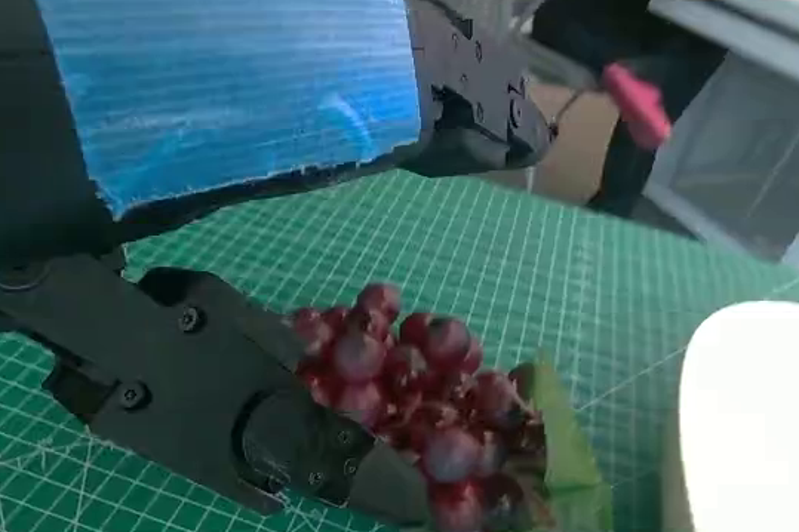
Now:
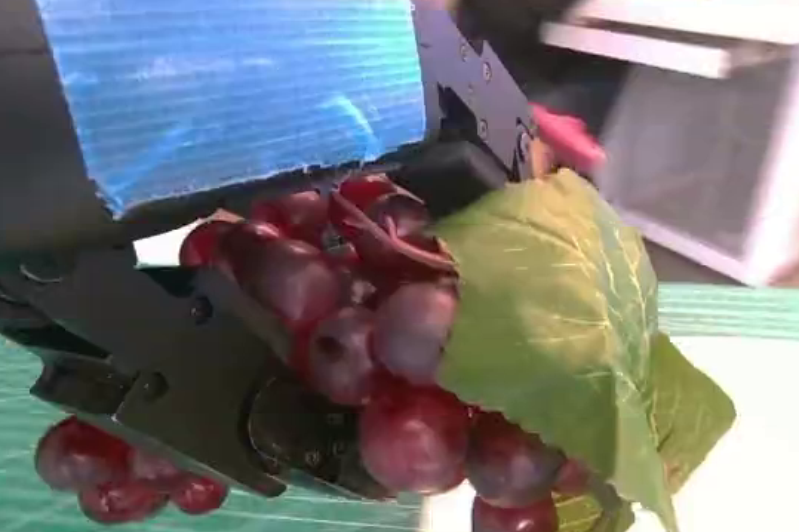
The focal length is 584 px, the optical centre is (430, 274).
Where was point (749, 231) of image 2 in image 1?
[792, 242]
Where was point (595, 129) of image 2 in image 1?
[674, 105]
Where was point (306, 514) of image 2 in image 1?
hidden
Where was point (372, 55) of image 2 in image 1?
moved
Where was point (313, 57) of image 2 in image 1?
moved
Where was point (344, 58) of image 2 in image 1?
moved
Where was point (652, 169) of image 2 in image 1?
[709, 159]
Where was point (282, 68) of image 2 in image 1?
moved
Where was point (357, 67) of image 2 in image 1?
moved
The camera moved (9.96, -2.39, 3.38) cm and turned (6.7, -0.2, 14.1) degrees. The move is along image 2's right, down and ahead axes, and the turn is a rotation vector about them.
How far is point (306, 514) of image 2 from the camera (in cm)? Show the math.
Match in image 1: hidden, so can't triangulate
Depth: about 23.2 cm
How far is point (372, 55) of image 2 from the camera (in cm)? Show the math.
Match in image 1: it moved, so can't triangulate
Depth: about 7.4 cm
